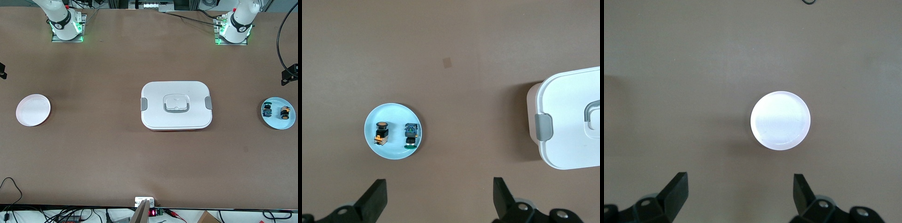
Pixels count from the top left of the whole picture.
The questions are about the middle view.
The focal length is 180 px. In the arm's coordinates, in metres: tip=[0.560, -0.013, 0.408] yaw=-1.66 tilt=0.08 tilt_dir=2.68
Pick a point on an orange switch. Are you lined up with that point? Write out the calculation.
Orange switch: pixel (380, 133)
Spot straight below the gripper: (453, 111)
Error right in the image ≈ -0.222 m
Error up in the image ≈ -0.057 m
Image right, in the arm's axes = (cos(yaw), sin(yaw)) = (cos(-1.66), sin(-1.66)) = (-0.089, -0.996)
Image up, in the arm's axes = (-sin(yaw), cos(yaw)) = (0.996, -0.089)
Move = error right × image right + error up × image up = -0.222 × (-0.089, -0.996) + (-0.057) × (0.996, -0.089) = (-0.037, 0.226) m
Target = tip + move = (0.560, -0.013) + (-0.037, 0.226) = (0.523, 0.213) m
Distance to move = √((-0.037)² + 0.226²) = 0.229 m
Lined up (within 0.02 m)? 0.229 ≥ 0.02, so no
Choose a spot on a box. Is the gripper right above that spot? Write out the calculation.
Box: pixel (572, 121)
Spot straight below the gripper: (453, 111)
Error right in the image ≈ 0.282 m
Error up in the image ≈ -0.004 m
Image right, in the arm's axes = (cos(yaw), sin(yaw)) = (cos(-1.66), sin(-1.66)) = (-0.089, -0.996)
Image up, in the arm's axes = (-sin(yaw), cos(yaw)) = (0.996, -0.089)
Move = error right × image right + error up × image up = 0.282 × (-0.089, -0.996) + (-0.004) × (0.996, -0.089) = (-0.029, -0.281) m
Target = tip + move = (0.560, -0.013) + (-0.029, -0.281) = (0.531, -0.294) m
Distance to move = √((-0.029)² + (-0.281)²) = 0.282 m
Lined up (within 0.02 m)? 0.282 ≥ 0.02, so no
